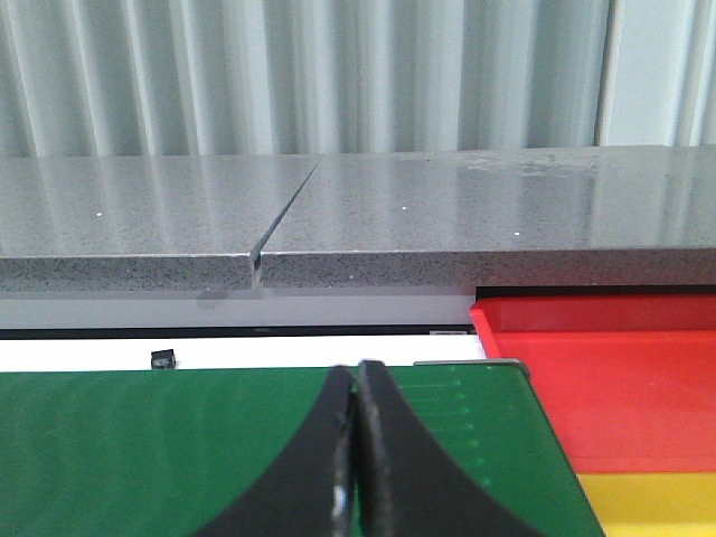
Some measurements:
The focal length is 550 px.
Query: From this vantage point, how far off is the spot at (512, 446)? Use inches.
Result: 12.0 in
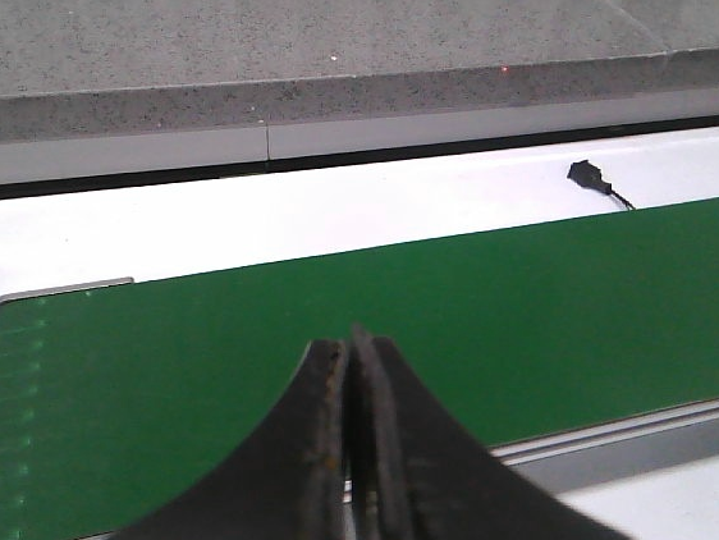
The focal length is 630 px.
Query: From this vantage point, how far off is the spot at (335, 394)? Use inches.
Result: 3.8 in
